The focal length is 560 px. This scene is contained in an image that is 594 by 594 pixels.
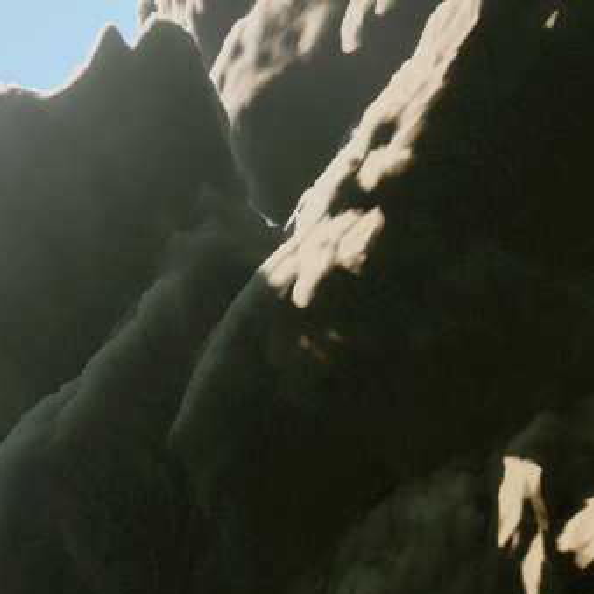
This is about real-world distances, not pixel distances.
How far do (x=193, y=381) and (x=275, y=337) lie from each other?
4.33 m

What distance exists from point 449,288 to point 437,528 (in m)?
8.89

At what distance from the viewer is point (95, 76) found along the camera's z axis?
47.0m

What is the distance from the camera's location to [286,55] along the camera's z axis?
8458 cm

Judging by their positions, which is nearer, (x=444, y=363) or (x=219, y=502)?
(x=444, y=363)

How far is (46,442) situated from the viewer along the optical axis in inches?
1050

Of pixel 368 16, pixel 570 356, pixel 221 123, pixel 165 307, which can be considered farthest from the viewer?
pixel 368 16

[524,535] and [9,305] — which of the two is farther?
[9,305]

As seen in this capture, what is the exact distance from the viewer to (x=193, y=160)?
1988 inches

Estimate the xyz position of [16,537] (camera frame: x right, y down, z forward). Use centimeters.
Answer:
(-1330, 1136, 2423)

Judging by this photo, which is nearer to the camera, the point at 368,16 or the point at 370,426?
the point at 370,426

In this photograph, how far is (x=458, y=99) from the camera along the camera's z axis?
22568 mm

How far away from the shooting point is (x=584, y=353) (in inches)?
746

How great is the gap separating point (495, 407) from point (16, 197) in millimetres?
36013

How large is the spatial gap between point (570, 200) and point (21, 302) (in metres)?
35.1

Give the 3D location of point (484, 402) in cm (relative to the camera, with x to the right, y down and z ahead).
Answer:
(633, 371, 1962)

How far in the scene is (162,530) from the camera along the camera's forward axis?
25134mm

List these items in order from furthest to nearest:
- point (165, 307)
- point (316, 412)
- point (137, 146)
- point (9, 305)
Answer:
point (137, 146), point (9, 305), point (165, 307), point (316, 412)

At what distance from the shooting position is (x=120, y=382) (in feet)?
93.2

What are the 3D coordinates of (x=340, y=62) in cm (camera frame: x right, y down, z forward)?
(521, -3032, 7917)

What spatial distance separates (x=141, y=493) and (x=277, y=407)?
834 cm

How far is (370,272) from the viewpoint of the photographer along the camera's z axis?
69.7 feet

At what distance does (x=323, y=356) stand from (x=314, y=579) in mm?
9325
